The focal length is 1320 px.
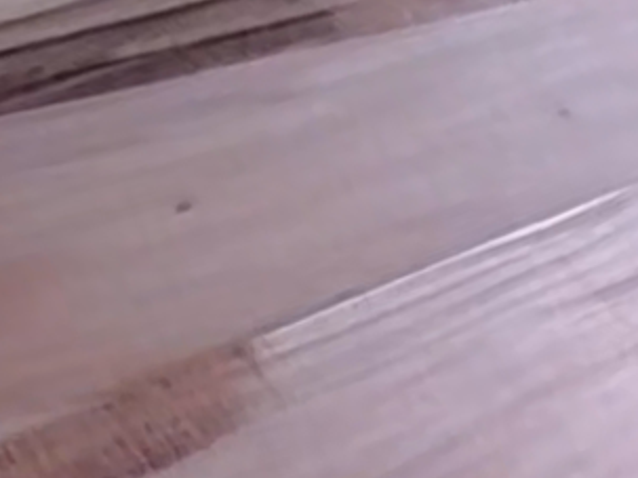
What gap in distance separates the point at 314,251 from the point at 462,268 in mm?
93

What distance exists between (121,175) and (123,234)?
4.9 centimetres

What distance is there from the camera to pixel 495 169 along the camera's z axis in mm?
910

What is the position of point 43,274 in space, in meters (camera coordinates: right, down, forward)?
(-0.167, 0.022, 0.793)

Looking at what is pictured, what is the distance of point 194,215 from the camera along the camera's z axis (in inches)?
33.23

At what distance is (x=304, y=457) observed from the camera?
67.7 centimetres

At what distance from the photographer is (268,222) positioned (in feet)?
2.75

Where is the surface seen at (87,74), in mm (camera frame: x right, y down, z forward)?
(-163, -115, 935)

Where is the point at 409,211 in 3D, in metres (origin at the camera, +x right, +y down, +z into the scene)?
(0.058, -0.017, 0.854)

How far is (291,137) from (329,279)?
0.429 feet

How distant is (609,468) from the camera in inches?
27.48

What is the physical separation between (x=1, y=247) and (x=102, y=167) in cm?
9.4

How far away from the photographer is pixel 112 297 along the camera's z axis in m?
0.78

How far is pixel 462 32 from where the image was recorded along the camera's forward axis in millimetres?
1048

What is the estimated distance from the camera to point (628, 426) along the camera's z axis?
2.379 feet

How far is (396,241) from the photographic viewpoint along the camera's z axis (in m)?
0.83
